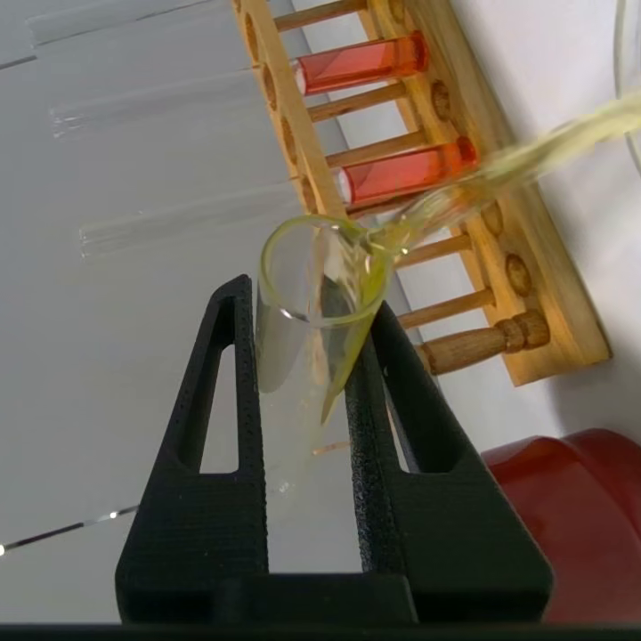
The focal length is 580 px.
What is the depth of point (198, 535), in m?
0.073
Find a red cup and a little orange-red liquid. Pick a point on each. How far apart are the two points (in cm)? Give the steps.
Red cup: pixel (595, 497), depth ≈ 20.2 cm
Little orange-red liquid: pixel (365, 63), depth ≈ 26.5 cm
Offset in the image plane ≈ 19.4 cm
Depth offset = 26.5 − 20.2 = 6.3 cm
Distance = √(offset in the image plane² + depth offset²) = √(19.4² + 6.3²) = 20.4 cm
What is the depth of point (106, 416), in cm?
43.8
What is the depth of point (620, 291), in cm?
20.2
